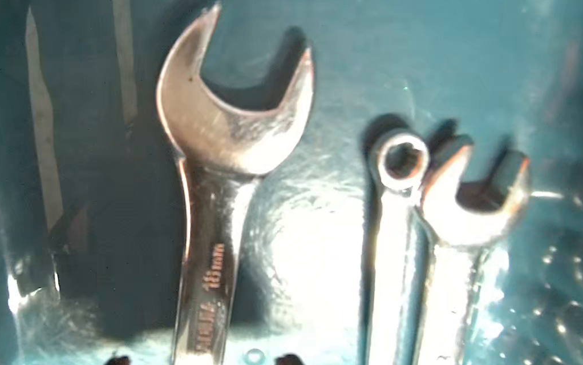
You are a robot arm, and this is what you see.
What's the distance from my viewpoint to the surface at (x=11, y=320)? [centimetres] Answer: 8.6 centimetres
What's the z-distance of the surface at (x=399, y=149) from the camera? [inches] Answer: 3.9 inches
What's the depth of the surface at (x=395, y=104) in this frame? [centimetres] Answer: 9.6 centimetres
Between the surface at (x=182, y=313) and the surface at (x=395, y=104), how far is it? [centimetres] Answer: 7.1 centimetres
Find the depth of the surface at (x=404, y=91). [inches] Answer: 3.8 inches
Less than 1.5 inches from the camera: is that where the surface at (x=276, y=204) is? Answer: nope
